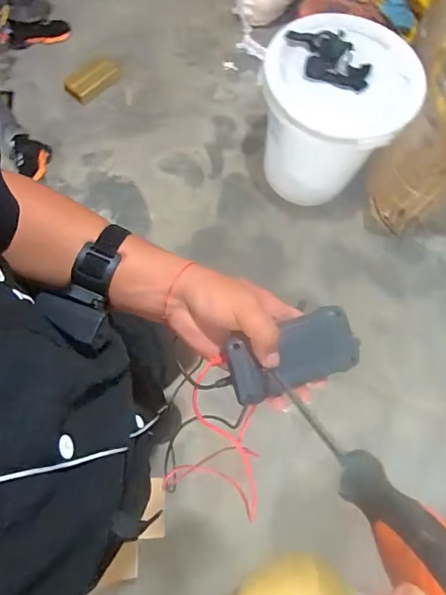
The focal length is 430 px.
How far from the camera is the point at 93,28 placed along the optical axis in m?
1.89

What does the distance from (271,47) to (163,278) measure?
1112 millimetres

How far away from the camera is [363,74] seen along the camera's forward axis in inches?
42.75

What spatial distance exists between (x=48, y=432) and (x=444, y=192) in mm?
1348

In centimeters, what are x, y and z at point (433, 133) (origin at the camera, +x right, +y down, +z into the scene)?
(59.3, -46.5, 113.7)

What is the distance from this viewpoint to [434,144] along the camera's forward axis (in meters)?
1.15

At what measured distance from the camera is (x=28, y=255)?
1.235ft

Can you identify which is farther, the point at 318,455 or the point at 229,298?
the point at 318,455

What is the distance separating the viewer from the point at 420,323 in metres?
1.52

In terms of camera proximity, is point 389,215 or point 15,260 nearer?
point 15,260

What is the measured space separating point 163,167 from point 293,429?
1047 millimetres

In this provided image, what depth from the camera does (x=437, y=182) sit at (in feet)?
4.14

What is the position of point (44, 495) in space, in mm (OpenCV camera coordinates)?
(-114, 123, 295)

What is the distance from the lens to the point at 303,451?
1397mm

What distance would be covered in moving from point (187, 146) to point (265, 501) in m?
1.24

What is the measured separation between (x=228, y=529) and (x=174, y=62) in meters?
1.76

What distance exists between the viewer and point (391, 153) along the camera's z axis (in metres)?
1.24

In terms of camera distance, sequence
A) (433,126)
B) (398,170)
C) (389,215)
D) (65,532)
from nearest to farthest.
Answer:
(65,532)
(433,126)
(398,170)
(389,215)

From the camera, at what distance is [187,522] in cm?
133.5

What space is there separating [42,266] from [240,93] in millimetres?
1519

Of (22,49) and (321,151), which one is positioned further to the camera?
(22,49)

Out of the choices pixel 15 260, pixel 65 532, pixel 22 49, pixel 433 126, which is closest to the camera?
pixel 65 532

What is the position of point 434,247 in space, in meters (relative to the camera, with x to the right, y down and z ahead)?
(0.798, -0.196, 1.587)
